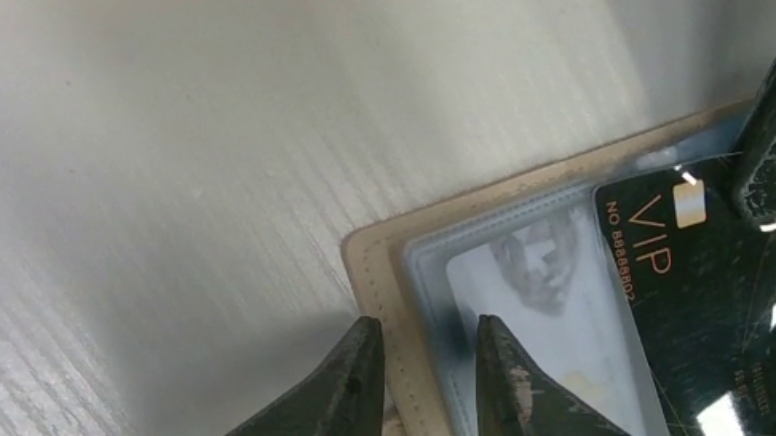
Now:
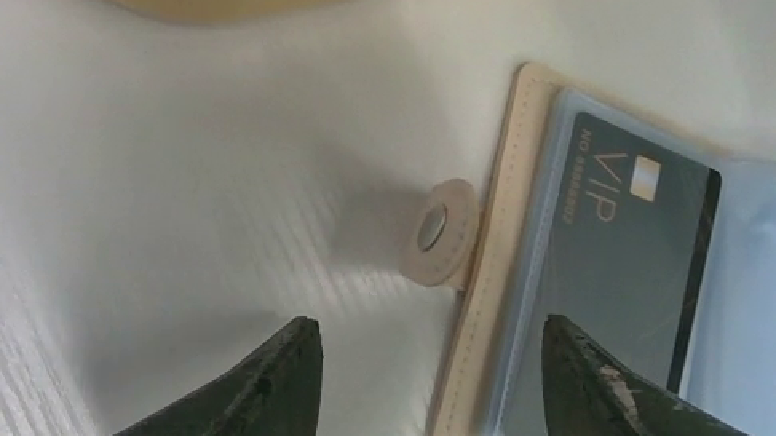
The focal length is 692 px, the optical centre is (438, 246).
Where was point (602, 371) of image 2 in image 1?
on the gripper
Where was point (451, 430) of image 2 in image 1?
hidden
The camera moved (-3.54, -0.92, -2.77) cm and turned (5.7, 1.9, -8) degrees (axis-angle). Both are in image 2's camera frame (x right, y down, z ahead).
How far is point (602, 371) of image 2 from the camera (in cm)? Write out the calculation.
Same point in image 1: it moves with the camera, so can't triangulate
Estimated depth ≈ 10.7 cm
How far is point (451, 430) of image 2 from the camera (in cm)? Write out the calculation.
Same point in image 1: hidden, so can't triangulate
Estimated depth ≈ 17.0 cm
